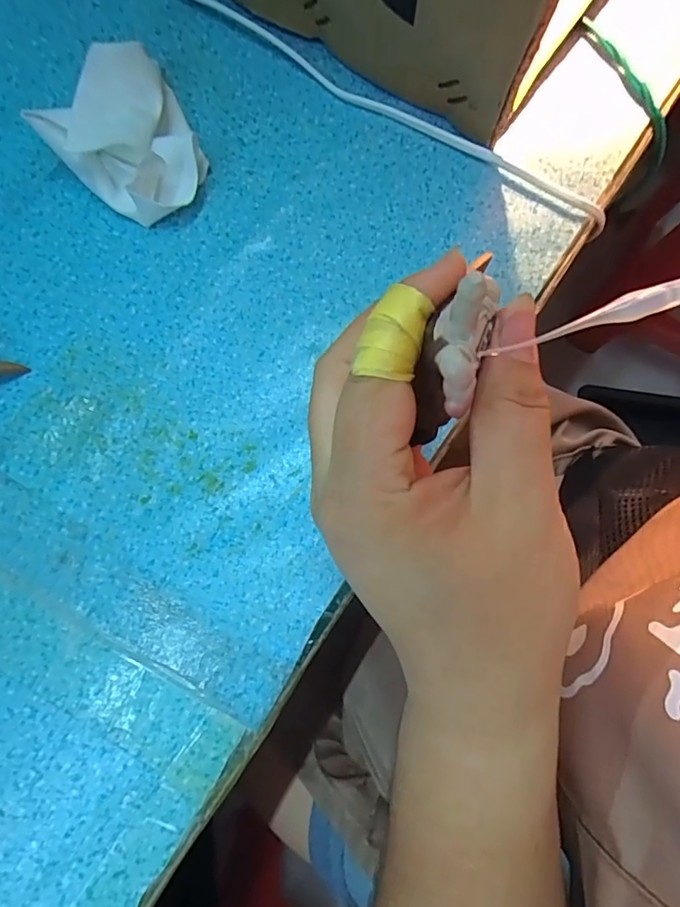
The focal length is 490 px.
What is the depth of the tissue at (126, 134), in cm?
24.0
